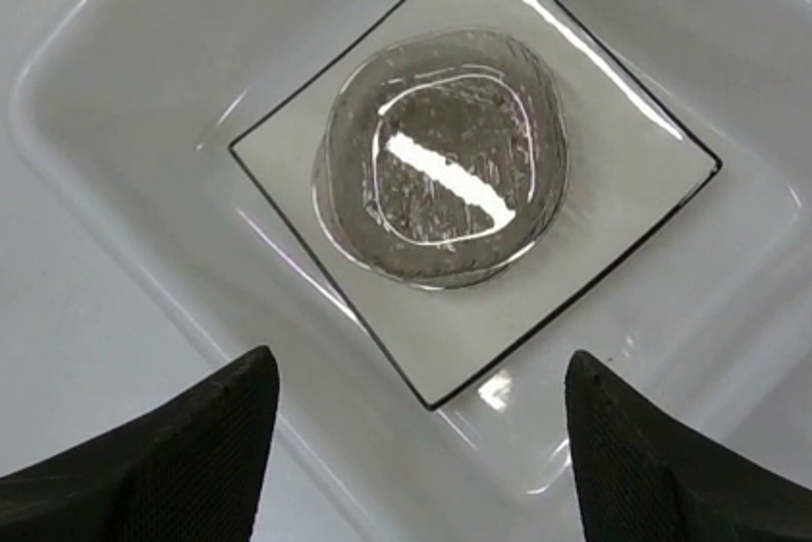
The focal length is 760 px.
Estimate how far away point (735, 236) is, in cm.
42.9
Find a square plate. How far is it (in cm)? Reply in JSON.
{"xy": [637, 168], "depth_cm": 43.5}
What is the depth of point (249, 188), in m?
0.49
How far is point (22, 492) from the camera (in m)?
0.08
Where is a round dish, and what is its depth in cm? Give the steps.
Location: (444, 157)
Opposite edges: (439, 33), (439, 288)
Size in pixels = 288 - 33 = 255 px
True size: about 15.6 cm
Distance from the camera = focal length * true size / size in pixels = 760 * 15.6 / 255 = 46.5 cm
